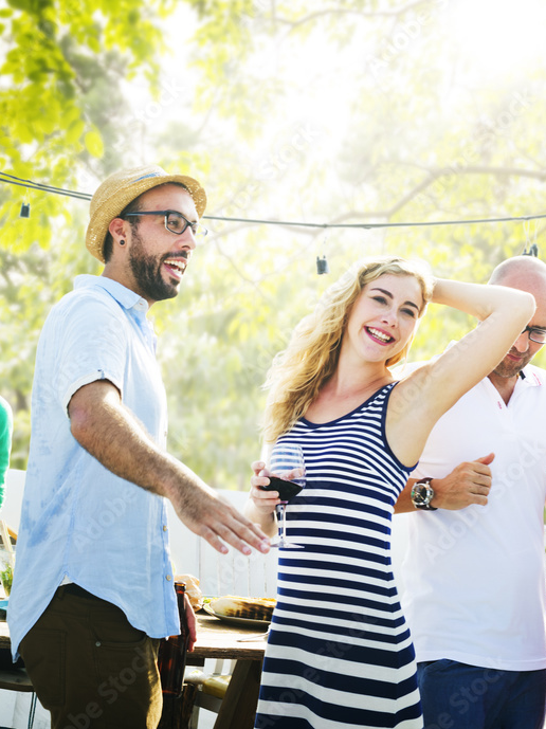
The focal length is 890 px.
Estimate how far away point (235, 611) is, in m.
3.650
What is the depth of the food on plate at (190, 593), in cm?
370.7
